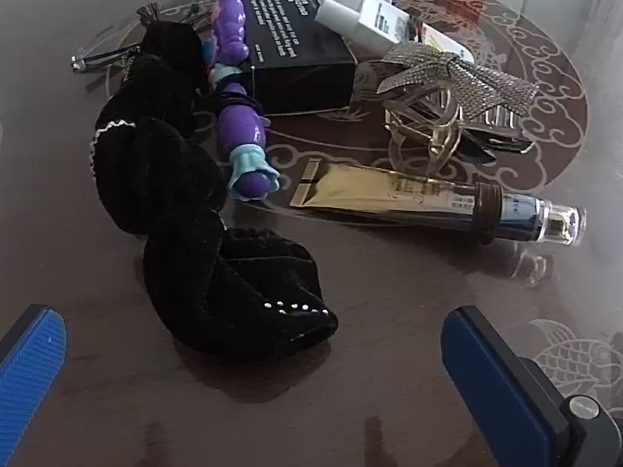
Q1. How big is the black velvet pouch at (x=233, y=292) along its longest side? In inches, please. Round it. Format: JSON
A1. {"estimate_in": 3}

Q2. Could a parallel gripper set to 1 inch close around the black velvet pouch at (x=233, y=292)? Format: JSON
A2. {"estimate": false}

Q3. Please determine how far apart the black velvet pouch at (x=233, y=292) and the black box at (x=303, y=67) are. In inches, please. Round it. Format: JSON
A3. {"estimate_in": 6}

